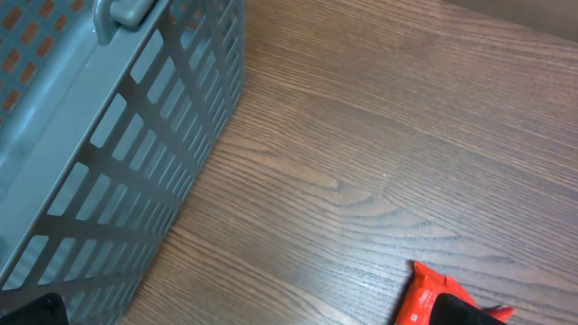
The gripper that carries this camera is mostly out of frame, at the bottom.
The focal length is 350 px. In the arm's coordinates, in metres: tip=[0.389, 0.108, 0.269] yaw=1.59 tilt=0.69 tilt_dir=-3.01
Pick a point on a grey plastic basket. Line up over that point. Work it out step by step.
Grey plastic basket: at (68, 104)
Spot straight below the gripper: (266, 283)
Gap right in the image ≈ -0.068 m
Gap up in the image ≈ 0.072 m
Image right, in the arm's axes = (cos(yaw), sin(yaw)) = (cos(1.59), sin(1.59)) = (-0.019, 1.000)
Image up, in the arm's axes = (-sin(yaw), cos(yaw)) = (-1.000, -0.019)
Move = gap right · image right + gap up · image up = -0.068 · (-0.019, 1.000) + 0.072 · (-1.000, -0.019) = (-0.071, -0.069) m
Target = tip + move = (0.389, 0.108) + (-0.071, -0.069) = (0.318, 0.039) m
Distance to move = √((-0.071)² + (-0.069)²) = 0.099 m
Lined up before the move (within 0.02 m)? 0.099 ≥ 0.02, so no
